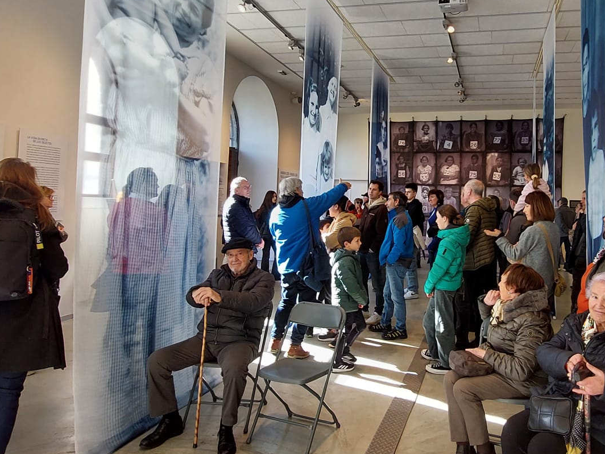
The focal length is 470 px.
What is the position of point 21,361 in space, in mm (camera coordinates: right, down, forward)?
(-1356, 655, 2796)

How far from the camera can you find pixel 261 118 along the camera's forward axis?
1124 cm

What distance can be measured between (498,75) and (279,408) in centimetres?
805

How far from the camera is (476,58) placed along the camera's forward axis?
798cm

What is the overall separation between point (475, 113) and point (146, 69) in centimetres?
1126

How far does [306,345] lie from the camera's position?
5092 millimetres

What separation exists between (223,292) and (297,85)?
895 centimetres

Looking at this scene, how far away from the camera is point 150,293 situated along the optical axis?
10.9 feet

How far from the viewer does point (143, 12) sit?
2964 millimetres

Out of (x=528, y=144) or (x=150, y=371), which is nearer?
(x=150, y=371)

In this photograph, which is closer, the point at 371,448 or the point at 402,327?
the point at 371,448

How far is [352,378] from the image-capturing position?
4.14 m

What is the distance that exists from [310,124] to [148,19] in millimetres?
2969

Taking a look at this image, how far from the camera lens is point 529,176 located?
4.50m

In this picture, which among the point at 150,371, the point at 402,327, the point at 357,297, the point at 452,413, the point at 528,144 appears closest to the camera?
the point at 452,413

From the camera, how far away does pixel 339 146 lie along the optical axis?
13.9 meters

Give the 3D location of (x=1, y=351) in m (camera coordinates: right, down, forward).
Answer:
(-1.44, 0.60, 2.78)

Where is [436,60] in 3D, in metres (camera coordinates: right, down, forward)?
(2.52, -3.12, 8.26)

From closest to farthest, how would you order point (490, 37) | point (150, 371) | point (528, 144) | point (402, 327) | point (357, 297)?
point (150, 371) < point (357, 297) < point (402, 327) < point (490, 37) < point (528, 144)

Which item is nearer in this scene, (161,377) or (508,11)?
(161,377)

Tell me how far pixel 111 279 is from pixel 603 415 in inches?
104

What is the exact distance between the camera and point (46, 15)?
558 centimetres

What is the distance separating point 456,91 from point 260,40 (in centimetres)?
487
